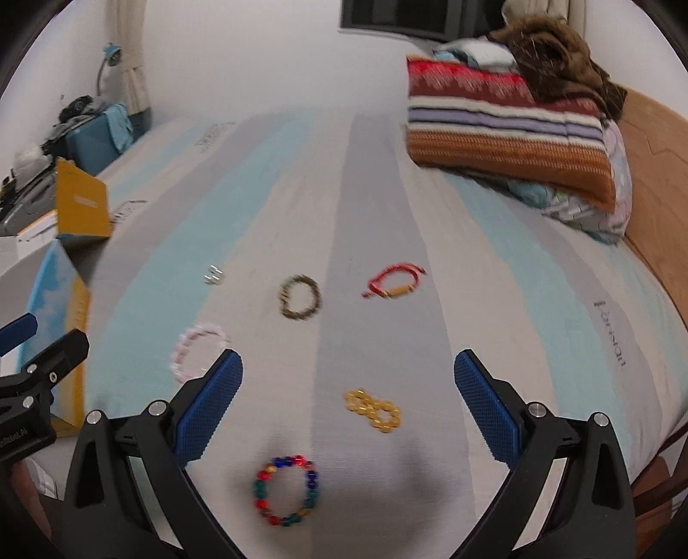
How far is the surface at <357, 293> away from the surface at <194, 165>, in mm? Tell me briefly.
Taking depth into account, the surface at <357, 293> and the surface at <194, 165> are 675 millimeters apart.
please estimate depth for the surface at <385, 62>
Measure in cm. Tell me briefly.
The camera is separated from the surface at <385, 62> by 82.6 centimeters.
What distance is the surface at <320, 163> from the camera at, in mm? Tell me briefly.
From where the picture was taken, the surface at <320, 163> is about 652 millimeters away.
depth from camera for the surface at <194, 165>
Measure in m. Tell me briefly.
The surface at <194, 165> appears at a camera distance of 0.642 meters.
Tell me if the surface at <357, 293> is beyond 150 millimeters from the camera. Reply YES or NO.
YES
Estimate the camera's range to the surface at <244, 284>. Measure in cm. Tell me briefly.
The surface at <244, 284> is at a depth of 32.6 centimeters.
